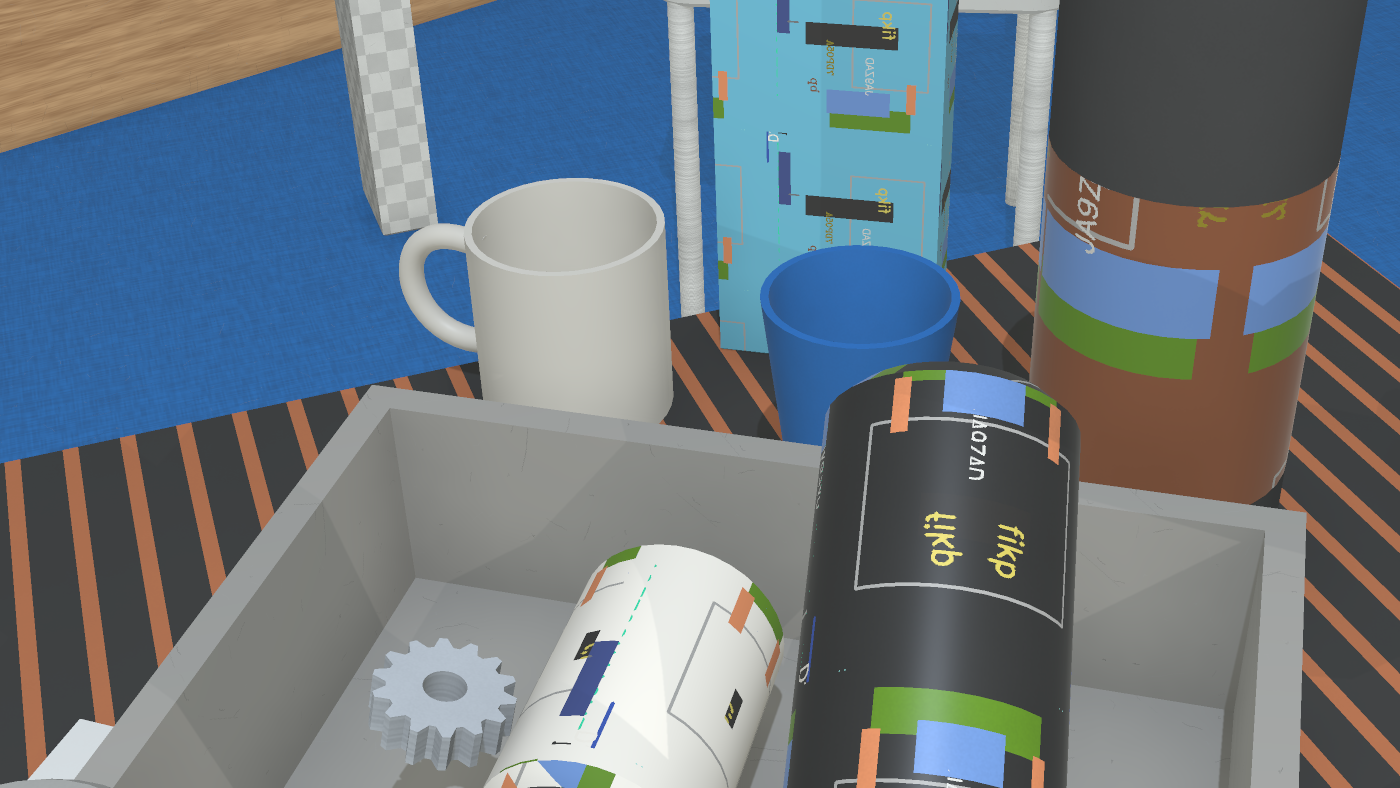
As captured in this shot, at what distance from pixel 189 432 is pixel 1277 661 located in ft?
1.419

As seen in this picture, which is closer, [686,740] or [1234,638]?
[686,740]

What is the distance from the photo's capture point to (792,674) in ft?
1.995

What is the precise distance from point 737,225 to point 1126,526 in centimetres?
23.9

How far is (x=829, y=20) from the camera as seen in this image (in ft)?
2.246

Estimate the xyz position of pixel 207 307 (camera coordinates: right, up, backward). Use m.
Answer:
(-0.614, 0.108, -2.337)

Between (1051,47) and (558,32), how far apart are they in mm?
1229

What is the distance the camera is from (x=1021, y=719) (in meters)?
0.436

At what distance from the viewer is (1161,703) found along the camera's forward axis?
23.29 inches

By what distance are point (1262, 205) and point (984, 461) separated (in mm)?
145

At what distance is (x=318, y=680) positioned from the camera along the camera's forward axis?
0.588 metres

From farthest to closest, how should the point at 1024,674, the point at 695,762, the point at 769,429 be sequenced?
the point at 769,429 → the point at 695,762 → the point at 1024,674

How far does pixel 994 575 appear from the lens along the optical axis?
0.449 m

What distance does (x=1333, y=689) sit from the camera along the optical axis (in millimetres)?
600

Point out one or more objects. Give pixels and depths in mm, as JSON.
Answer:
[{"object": "gear", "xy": [441, 703], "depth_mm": 510}]

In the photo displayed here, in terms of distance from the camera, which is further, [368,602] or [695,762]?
[368,602]

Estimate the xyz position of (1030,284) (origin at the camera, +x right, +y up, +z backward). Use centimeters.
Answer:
(14.3, 4.7, -81.3)

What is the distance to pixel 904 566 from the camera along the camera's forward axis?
45.0 cm
